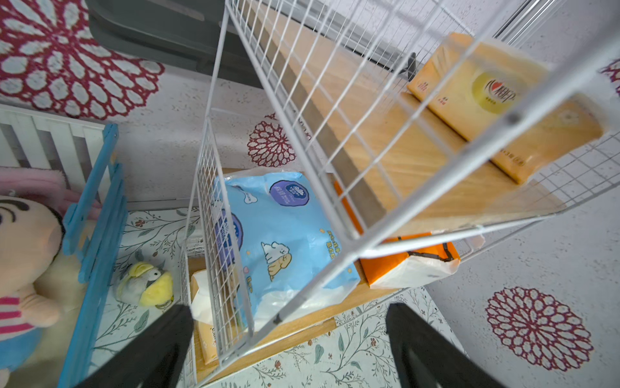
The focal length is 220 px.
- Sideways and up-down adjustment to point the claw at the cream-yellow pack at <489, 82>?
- 15.3 cm right, then 8.3 cm up
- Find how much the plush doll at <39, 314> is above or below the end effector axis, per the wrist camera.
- 11.4 cm down
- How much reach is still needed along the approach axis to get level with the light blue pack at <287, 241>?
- ~8.8 cm
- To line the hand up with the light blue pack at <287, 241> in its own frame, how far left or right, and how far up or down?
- 0.7 cm left, then 3.3 cm down
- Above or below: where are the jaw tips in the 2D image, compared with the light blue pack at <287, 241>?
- below
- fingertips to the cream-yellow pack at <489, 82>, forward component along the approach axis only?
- ~12.5 cm
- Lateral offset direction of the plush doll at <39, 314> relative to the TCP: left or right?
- left
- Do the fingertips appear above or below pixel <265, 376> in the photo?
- above
